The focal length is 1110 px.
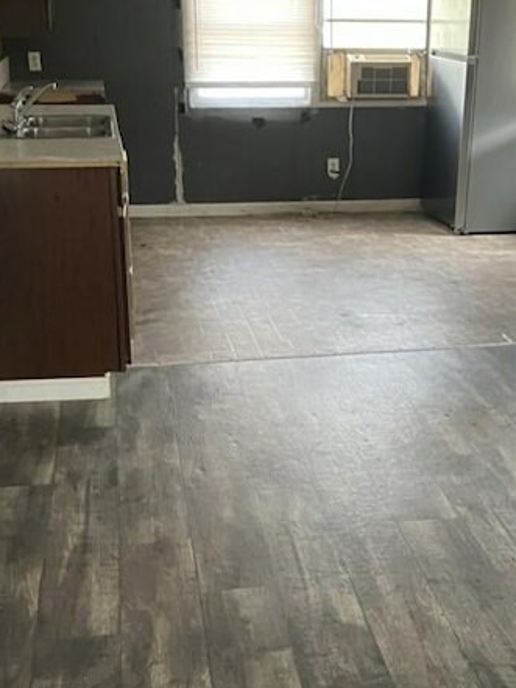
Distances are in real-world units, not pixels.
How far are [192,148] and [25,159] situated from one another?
3.71 metres

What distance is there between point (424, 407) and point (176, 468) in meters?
1.05

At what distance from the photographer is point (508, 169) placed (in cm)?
711

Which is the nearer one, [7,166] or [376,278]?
[7,166]

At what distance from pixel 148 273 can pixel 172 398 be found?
78.4 inches

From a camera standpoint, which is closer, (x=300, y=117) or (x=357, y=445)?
(x=357, y=445)

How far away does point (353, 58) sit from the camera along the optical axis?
761 centimetres

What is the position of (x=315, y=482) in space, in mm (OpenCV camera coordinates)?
(186, 447, 3539)

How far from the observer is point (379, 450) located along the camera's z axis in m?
3.79

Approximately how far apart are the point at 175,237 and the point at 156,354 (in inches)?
93.5

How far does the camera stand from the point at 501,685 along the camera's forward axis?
2477mm

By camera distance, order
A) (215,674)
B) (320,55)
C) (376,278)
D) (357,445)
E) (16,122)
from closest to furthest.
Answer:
1. (215,674)
2. (357,445)
3. (16,122)
4. (376,278)
5. (320,55)

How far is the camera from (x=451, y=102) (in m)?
7.24

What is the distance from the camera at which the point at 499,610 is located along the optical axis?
278 centimetres

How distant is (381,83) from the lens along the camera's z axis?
7684mm

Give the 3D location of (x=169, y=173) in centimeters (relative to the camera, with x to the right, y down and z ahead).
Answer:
(-60, -116, 772)

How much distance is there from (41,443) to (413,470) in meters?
1.30

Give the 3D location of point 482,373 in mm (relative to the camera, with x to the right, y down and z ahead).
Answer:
(932, 123, 4540)

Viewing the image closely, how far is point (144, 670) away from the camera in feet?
8.44

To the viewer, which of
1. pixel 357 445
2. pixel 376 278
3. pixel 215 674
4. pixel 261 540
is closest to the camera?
pixel 215 674

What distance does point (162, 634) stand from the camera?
2.72 meters

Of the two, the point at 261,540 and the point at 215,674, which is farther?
the point at 261,540

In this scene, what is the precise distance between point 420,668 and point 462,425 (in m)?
1.57
